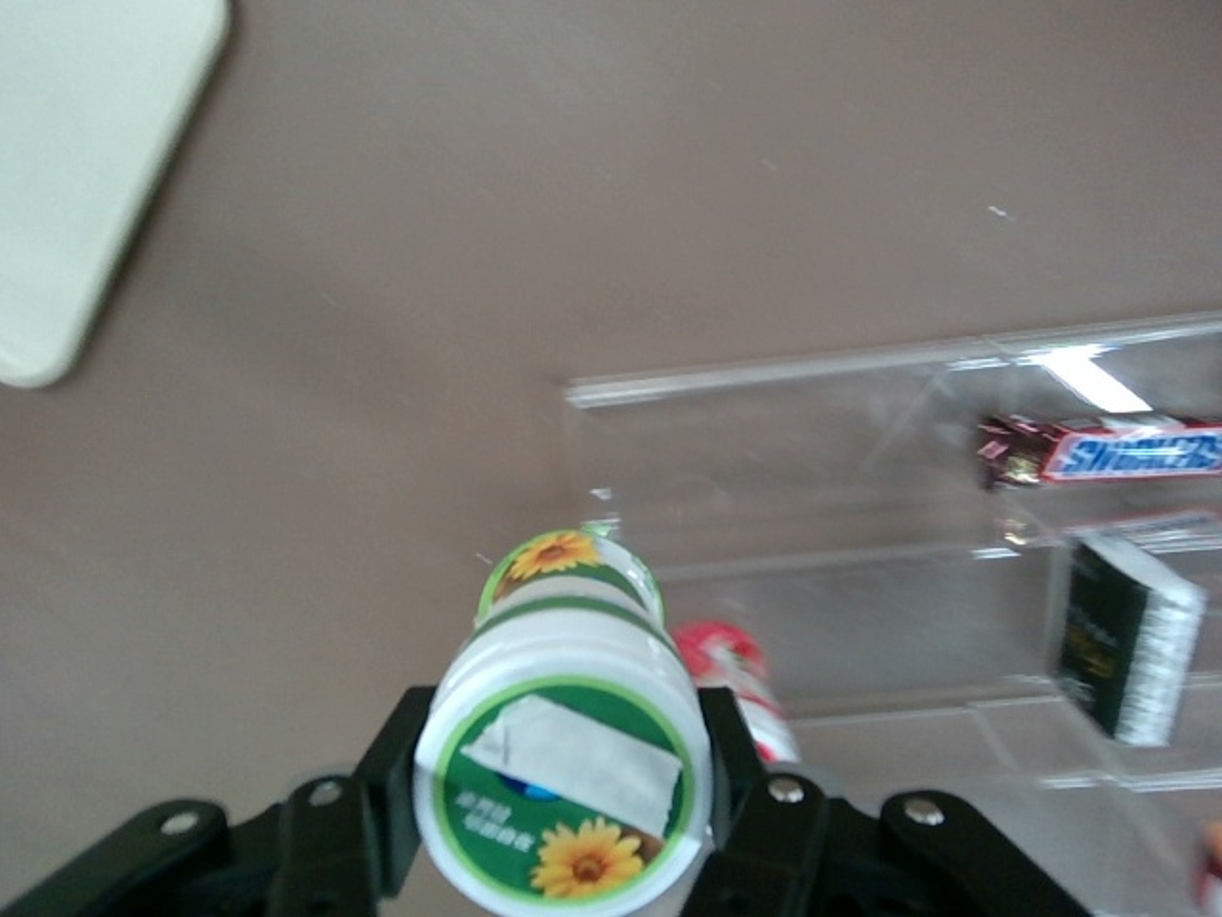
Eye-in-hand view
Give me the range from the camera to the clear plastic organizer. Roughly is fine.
Approximately 45 centimetres.

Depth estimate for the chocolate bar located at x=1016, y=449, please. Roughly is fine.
Maybe 38 centimetres.

